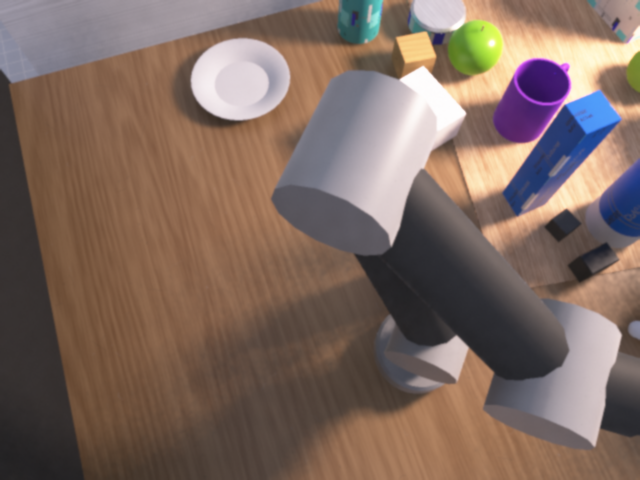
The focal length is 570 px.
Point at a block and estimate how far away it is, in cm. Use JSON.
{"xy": [412, 54], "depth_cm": 82.5}
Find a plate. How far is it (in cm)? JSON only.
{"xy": [240, 79], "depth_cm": 85.7}
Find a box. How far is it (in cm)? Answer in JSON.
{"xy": [561, 151], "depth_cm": 63.5}
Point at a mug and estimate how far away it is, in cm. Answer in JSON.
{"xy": [525, 112], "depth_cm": 76.2}
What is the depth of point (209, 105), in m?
0.827
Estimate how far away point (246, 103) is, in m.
0.842
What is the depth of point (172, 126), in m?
0.830
